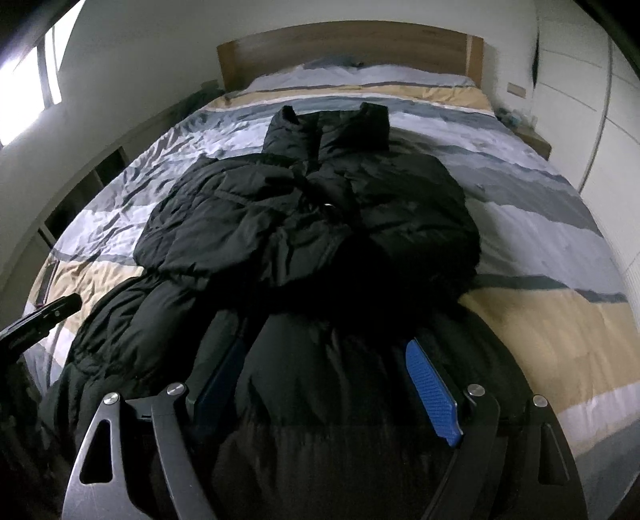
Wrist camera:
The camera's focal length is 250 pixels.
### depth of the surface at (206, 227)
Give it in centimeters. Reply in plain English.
The distance between the lens and the surface at (206, 227) is 22.3cm.

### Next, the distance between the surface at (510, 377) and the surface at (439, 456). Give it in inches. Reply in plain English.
Taking depth into account, the surface at (510, 377) and the surface at (439, 456) are 3.6in apart.

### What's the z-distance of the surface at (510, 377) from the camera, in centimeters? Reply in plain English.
The camera sees the surface at (510, 377) at a depth of 15.6cm.

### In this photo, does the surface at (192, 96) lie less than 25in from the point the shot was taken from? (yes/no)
no

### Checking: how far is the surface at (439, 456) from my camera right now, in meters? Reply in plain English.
From where the picture was taken, the surface at (439, 456) is about 0.132m away.

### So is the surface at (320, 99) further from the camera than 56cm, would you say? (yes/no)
yes

